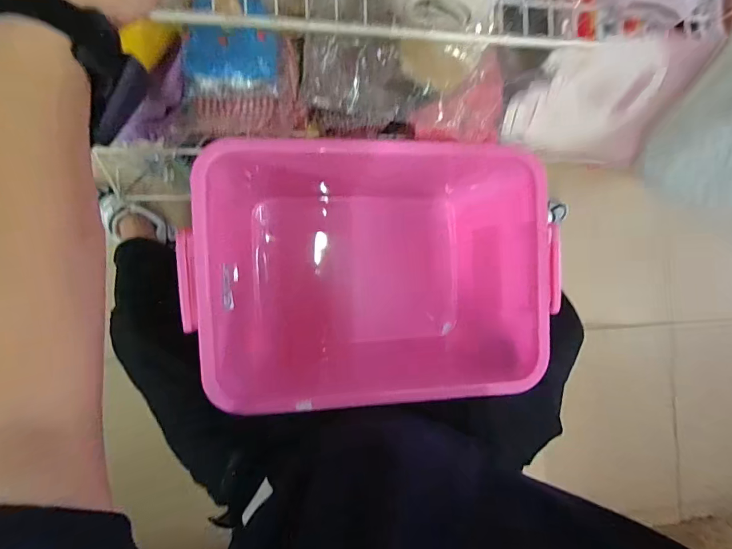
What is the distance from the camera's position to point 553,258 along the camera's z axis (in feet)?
1.996

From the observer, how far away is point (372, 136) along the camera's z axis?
0.671 metres

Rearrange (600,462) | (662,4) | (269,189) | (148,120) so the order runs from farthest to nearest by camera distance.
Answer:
1. (600,462)
2. (269,189)
3. (148,120)
4. (662,4)

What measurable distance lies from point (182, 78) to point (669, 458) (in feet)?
5.594

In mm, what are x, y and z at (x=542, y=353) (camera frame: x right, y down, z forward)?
(284, 126, 611)

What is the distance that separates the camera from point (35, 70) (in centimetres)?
21.1

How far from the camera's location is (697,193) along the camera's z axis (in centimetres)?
17.5

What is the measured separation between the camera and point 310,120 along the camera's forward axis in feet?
2.257

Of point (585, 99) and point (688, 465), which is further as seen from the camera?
point (688, 465)

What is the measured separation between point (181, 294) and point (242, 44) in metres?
0.402

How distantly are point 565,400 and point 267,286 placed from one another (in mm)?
1260

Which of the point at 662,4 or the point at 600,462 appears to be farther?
the point at 600,462

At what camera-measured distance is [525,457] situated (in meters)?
0.589

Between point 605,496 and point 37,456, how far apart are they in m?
1.741

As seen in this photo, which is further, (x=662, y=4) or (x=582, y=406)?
(x=582, y=406)

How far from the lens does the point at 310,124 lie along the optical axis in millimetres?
687

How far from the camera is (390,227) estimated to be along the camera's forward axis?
0.936 metres

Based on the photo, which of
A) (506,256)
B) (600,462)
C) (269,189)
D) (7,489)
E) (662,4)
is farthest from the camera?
(600,462)

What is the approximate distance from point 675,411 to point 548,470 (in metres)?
0.516

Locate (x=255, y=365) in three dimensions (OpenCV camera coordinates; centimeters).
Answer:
(-20.9, 17.2, 72.2)

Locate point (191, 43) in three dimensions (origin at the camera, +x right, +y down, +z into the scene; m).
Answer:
(-0.283, -0.375, 0.617)

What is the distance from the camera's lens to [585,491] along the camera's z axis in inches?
56.04

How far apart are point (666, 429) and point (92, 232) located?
5.330 ft
